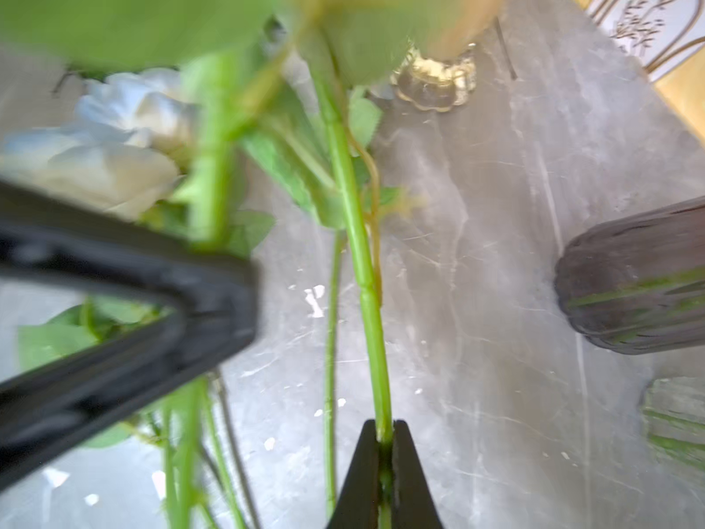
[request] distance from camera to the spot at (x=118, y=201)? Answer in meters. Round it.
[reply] ~0.19 m.
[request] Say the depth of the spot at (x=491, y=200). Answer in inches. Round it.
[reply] ~11 in.
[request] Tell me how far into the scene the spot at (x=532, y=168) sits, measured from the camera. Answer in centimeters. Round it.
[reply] ~28 cm.
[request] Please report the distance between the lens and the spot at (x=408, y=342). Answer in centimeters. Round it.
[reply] ~24 cm.
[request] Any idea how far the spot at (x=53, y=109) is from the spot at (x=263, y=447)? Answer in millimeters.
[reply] ~305 mm.
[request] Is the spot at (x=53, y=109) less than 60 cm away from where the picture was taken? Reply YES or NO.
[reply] YES.
